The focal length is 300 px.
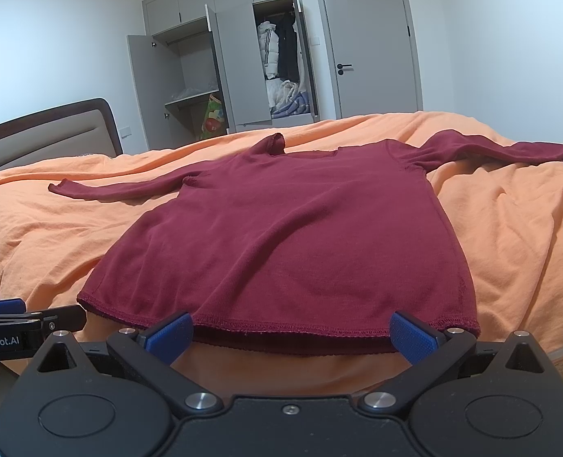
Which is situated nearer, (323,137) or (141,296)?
(141,296)

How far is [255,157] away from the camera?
0.540 m

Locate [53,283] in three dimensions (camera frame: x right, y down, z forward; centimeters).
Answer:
(-27.1, 6.2, 28.5)

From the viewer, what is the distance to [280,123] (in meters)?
2.944

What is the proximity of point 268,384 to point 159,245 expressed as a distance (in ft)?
0.569

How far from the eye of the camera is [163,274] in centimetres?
26.0

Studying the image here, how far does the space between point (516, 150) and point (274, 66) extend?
9.372 ft

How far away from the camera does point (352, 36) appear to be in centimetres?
247.4

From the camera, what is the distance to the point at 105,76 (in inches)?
87.82

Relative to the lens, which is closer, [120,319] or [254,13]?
[120,319]

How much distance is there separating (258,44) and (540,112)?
2.499m

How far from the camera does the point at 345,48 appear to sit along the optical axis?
8.355 feet

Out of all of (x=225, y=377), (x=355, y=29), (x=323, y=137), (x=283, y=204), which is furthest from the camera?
(x=355, y=29)

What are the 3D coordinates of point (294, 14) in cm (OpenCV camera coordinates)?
(11.2, -217.9, 256.1)

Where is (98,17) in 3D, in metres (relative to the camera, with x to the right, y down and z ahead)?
(-1.735, -2.005, 1.991)

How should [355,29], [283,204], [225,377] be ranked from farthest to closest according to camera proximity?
[355,29] > [283,204] > [225,377]

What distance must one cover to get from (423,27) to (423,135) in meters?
2.544

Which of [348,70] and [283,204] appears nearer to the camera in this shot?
[283,204]

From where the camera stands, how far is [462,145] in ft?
1.298

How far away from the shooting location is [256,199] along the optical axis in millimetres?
369

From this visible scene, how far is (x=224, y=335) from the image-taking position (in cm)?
21.0

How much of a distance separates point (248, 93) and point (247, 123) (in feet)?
1.030

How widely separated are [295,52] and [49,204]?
9.451 ft
